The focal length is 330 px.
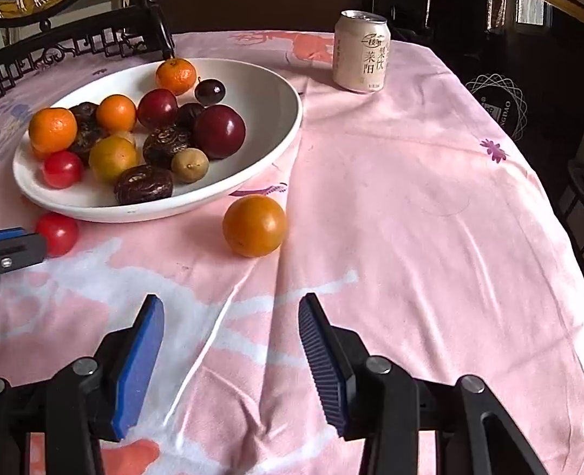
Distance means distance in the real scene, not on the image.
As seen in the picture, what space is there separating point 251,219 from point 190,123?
0.371 feet

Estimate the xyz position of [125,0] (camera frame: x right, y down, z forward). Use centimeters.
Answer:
(-55.5, -84.9, 85.5)

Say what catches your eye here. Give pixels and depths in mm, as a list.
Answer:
- white plate (270, 124): 271 mm
- loose red tomato (59, 233): 176 mm
- beverage can (361, 51): 320 mm
- pink floral cloth (427, 216): 227 mm
- loose orange-yellow fruit (254, 225): 182 mm

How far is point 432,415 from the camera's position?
0.239 ft

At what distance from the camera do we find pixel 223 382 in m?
0.149

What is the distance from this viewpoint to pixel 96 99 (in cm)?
29.7

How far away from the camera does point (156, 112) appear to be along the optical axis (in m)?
0.251

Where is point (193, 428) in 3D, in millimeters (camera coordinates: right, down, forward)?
(-42, 90, 133)

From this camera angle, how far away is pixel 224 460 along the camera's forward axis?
12.4cm

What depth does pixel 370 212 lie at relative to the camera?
228 millimetres

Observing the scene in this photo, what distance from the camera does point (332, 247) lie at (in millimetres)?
207

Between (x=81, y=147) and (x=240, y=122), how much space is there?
132 mm

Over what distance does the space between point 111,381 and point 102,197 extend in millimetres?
186

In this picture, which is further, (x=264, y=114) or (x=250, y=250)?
(x=264, y=114)

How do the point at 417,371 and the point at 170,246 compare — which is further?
the point at 170,246

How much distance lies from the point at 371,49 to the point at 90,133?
0.973 feet

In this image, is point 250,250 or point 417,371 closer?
point 417,371

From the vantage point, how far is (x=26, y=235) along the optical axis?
0.147 m
